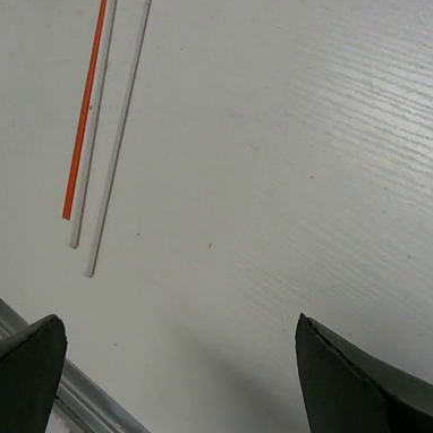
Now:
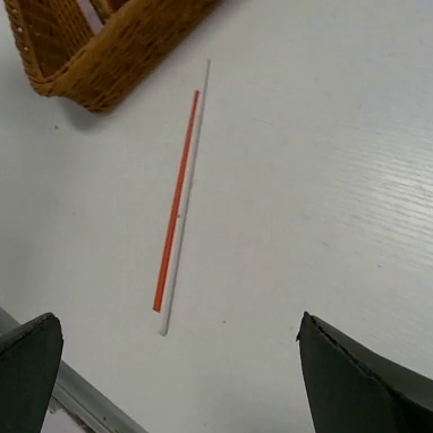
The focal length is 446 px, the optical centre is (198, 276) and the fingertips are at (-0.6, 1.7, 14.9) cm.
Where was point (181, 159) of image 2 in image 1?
[95, 34]
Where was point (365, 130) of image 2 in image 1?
[313, 4]
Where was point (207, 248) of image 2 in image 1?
[123, 147]
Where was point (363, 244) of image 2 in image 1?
[296, 150]
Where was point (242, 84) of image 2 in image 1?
out of view
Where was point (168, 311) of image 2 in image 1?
[79, 219]
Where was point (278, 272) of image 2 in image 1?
[200, 180]
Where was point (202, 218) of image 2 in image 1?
[118, 110]
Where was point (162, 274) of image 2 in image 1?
[72, 175]
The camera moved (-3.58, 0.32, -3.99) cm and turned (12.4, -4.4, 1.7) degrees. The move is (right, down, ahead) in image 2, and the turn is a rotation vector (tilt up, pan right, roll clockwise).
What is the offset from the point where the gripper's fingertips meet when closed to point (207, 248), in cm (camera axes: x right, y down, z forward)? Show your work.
In image 1: (123, 147)
Lens distortion: small
With the camera's turn undone = (123, 147) rotated by (-12.4, 4.4, -1.7) degrees = (158, 249)
Disparity in x = 158 − 207 = -49 px
Pixels from centre = 158 − 198 = -40 px
Depth = (focal length × move right − pixels from centre × move ahead) / disparity = (446 × (-3.58) − (-40) × (-3.99)) / (-49) = (-1596.68 − 159.6) / (-49) = -1756.28 / (-49) = 35.8 cm
Right of the camera = (x − centre x) × depth / focal length = (207 − 198) × 35.8 / 446 = 0.7 cm
Down from the camera = (y − centre y) × depth / focal length = (248 − 276) × 35.8 / 446 = -2.2 cm
From the fingertips = (right, down, depth) − fingertips = (0.7, -2.2, 35.8) − (-0.6, 1.7, 14.9) = (1.3, -3.9, 20.9) cm
Between the fingers? no
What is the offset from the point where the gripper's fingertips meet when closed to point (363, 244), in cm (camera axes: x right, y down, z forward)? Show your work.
In image 1: (296, 150)
Lens distortion: small
With the camera's turn undone = (296, 150) rotated by (-12.4, 4.4, -1.7) degrees = (326, 245)
Disparity in x = 326 − 363 = -37 px
Pixels from centre = 326 − 198 = 128 px
Depth = (focal length × move right − pixels from centre × move ahead) / disparity = (446 × (-3.58) − 128 × (-3.99)) / (-37) = (-1596.68 − (-510.72)) / (-37) = -1085.96 / (-37) = 29.4 cm
Right of the camera = (x − centre x) × depth / focal length = (363 − 198) × 29.4 / 446 = 10.9 cm
Down from the camera = (y − centre y) × depth / focal length = (244 − 276) × 29.4 / 446 = -2.1 cm
From the fingertips = (right, down, depth) − fingertips = (10.9, -2.1, 29.4) − (-0.6, 1.7, 14.9) = (11.5, -3.8, 14.5) cm
Between the fingers? no
